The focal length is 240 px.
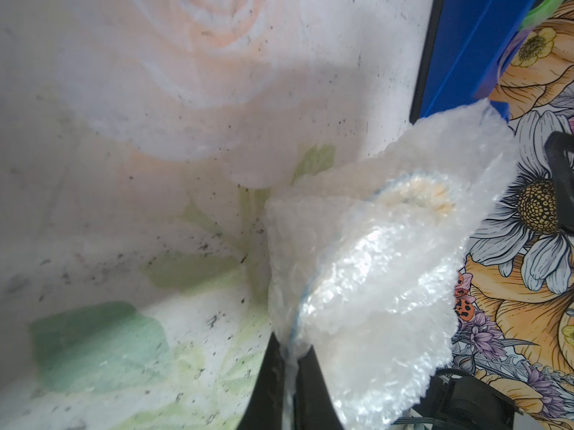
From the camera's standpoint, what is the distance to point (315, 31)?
109mm

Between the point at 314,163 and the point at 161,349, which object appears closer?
the point at 161,349

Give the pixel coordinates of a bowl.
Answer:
[417,194]

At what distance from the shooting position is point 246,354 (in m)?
0.14

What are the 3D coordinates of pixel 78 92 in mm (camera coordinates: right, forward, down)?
(-52, 61, -29)

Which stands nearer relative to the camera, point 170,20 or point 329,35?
point 170,20

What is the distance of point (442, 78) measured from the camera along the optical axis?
7.56 inches

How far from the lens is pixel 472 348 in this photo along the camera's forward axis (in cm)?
63.0

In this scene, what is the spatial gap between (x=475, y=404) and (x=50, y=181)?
486 millimetres

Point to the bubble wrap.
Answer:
[365, 267]

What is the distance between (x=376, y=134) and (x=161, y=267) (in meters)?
0.16

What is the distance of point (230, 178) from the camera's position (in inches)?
3.90

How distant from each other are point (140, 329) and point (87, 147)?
6.2cm

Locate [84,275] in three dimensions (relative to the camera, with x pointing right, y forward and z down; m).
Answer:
(-0.061, 0.074, 0.017)

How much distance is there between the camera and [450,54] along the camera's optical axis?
0.19 meters

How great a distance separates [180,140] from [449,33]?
22.6cm

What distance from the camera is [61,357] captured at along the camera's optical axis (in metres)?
0.08

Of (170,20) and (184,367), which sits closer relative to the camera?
(170,20)

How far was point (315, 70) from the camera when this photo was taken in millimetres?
115
